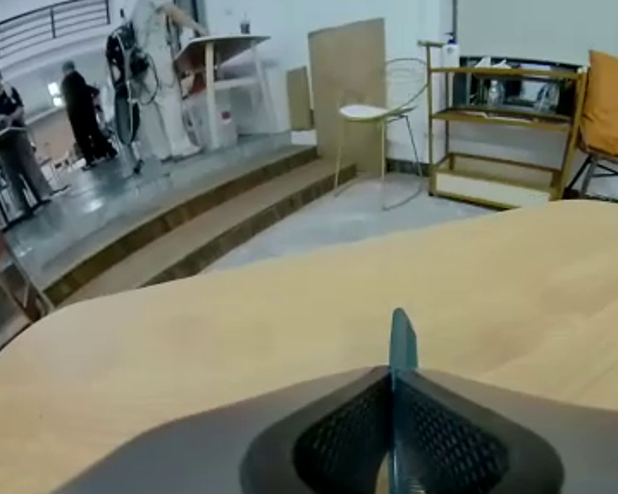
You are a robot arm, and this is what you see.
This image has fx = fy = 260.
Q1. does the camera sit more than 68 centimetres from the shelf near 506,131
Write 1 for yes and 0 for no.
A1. 1

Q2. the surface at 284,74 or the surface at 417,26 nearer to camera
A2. The surface at 417,26.

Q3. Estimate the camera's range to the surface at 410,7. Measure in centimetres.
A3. 105.8 centimetres.

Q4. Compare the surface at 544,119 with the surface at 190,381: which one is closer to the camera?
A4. The surface at 190,381.

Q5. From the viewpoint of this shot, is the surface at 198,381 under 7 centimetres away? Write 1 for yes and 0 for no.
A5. 0

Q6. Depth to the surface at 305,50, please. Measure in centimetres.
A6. 169.1 centimetres.

